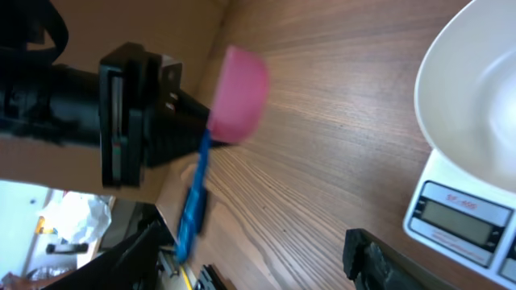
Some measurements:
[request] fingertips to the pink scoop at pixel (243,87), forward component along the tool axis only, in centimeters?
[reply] ~10.9 cm.
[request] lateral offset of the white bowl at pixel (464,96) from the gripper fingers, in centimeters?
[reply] 18.7 cm right.
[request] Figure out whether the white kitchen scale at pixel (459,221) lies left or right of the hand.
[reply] Right.
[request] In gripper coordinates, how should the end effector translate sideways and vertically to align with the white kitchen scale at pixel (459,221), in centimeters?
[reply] 18.8 cm right and 9.2 cm down.
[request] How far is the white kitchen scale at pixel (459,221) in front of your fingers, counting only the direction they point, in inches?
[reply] ~4.6 in.
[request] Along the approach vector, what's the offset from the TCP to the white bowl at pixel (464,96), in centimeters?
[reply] ~15.9 cm.
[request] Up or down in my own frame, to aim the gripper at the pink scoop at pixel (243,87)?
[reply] Up.
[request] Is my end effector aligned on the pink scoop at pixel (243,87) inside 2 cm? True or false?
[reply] False.
